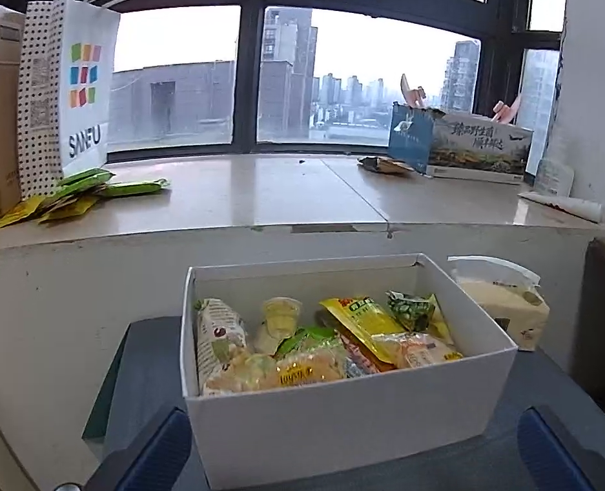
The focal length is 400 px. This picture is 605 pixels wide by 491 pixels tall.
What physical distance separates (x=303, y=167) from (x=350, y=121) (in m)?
0.304

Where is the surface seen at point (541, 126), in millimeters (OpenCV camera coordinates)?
(650, -357, 933)

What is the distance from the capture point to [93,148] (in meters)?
0.838

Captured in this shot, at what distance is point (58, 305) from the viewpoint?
0.506m

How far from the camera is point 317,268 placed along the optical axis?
1.523 ft

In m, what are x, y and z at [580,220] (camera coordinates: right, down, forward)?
(0.586, -0.071, 0.697)

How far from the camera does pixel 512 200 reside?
0.759 meters

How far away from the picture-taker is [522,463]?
1.023 ft

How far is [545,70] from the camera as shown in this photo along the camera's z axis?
2.935 feet

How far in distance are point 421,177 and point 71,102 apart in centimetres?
78.3

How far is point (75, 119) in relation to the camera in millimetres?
708

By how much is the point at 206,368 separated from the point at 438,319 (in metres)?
0.260

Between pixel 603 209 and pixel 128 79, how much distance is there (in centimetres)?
120.0

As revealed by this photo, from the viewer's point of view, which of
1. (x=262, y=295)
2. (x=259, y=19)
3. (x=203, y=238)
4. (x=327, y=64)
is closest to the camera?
(x=262, y=295)

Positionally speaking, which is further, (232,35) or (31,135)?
(232,35)

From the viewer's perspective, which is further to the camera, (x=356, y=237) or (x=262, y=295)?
(x=356, y=237)

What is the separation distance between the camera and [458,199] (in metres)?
0.718

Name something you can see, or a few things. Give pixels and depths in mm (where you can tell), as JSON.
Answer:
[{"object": "assorted packaged snacks", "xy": [326, 340]}, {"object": "pale stone window ledge", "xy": [261, 195]}, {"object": "open white rectangular cardboard box", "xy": [339, 428], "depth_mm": 292}, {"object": "black-framed window", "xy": [255, 2]}]
